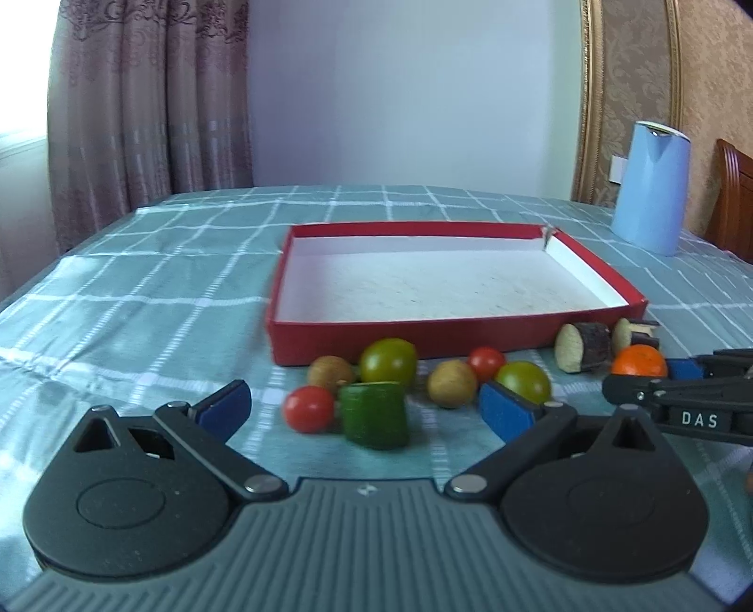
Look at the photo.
So that the arms' paths don't cross, which object should the left-hand arm in the image handle, the jug at (649, 213) or the red cherry tomato at (309, 406)?
=> the red cherry tomato
Which wording, farther from or closer to, turns 'the jug at (649, 213) is ___ the lens than the red cherry tomato at (309, 406)' into a correct statement?
=> farther from
Suppose someone mistakenly exchanged the positions of the red cherry tomato at (309, 406) and the jug at (649, 213). Would the jug at (649, 213) end up on the right or left of the red cherry tomato at (309, 406) from this camera's view?
=> left
If the rule is 'grab the red cherry tomato at (309, 406) unless it is farther from the camera than the jug at (649, 213)', should the red cherry tomato at (309, 406) be grabbed?
=> yes
